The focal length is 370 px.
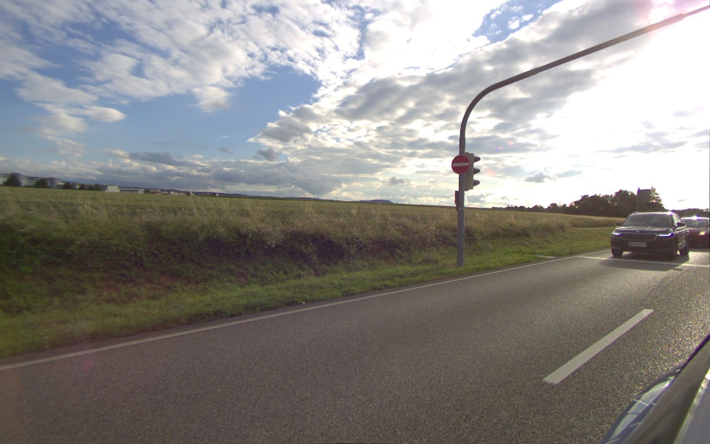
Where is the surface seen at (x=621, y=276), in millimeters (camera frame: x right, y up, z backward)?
(6541, -1370, -8844)

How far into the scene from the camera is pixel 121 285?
25.9ft

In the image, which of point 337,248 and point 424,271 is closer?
point 424,271

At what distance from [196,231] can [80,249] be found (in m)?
2.49

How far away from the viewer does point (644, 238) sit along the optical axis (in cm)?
1285

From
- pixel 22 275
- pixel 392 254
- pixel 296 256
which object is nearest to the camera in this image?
pixel 22 275

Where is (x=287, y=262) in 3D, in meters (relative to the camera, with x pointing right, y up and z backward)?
(-1.79, -1.24, -10.51)

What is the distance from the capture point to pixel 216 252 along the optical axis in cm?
979

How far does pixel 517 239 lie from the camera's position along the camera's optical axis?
783 inches

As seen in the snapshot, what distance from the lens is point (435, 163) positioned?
457 inches

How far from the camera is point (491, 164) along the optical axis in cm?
1116

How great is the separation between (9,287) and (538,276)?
11.1 metres

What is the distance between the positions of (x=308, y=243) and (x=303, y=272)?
1369mm

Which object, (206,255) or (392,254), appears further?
(392,254)

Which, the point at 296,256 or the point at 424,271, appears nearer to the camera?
the point at 424,271

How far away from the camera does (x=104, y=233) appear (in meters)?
8.64

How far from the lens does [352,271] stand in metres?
11.1

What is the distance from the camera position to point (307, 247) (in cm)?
1131

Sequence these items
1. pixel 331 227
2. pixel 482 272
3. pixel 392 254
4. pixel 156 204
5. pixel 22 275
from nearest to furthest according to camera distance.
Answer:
pixel 22 275 → pixel 482 272 → pixel 331 227 → pixel 392 254 → pixel 156 204

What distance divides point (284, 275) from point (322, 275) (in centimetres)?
115

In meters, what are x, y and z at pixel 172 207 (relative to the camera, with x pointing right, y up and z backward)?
(-7.96, 0.43, -16.48)

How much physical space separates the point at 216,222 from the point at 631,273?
1117cm

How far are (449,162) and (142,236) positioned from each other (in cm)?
885
